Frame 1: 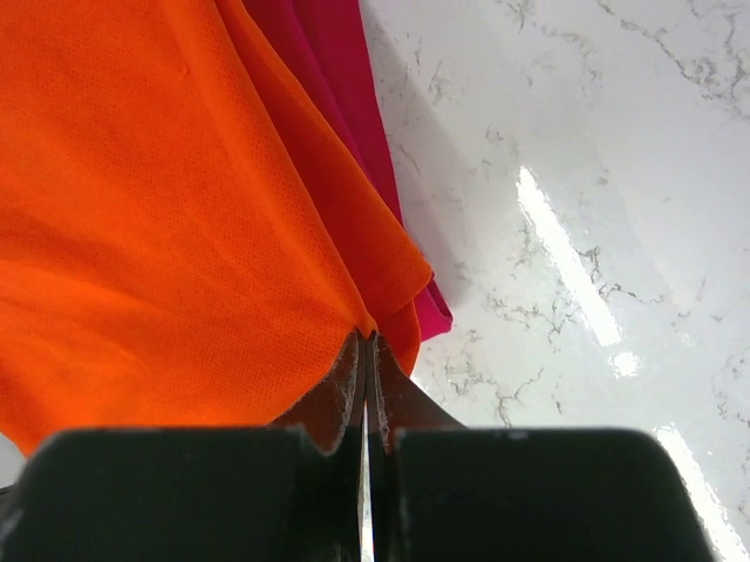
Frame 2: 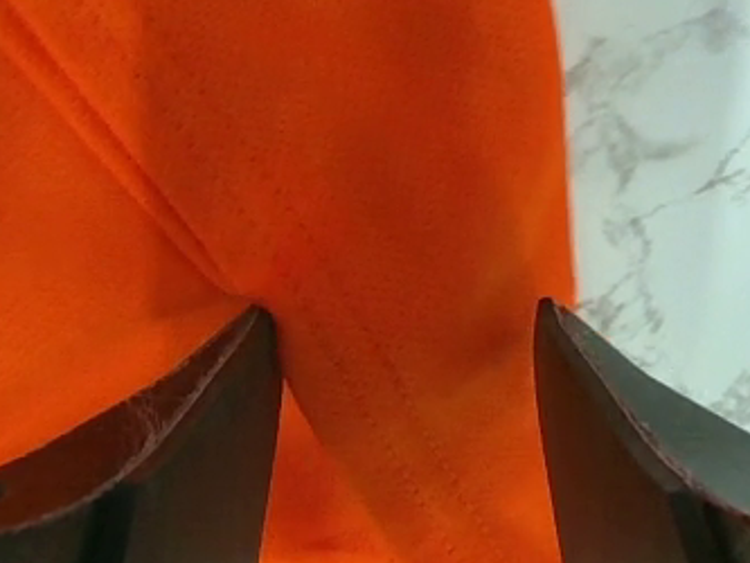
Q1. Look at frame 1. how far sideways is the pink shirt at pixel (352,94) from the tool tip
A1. About 0.6 cm to the left, I think.

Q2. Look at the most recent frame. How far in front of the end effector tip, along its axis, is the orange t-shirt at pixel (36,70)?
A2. I'd say 2.0 cm.

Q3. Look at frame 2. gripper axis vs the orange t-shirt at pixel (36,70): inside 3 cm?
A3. nope

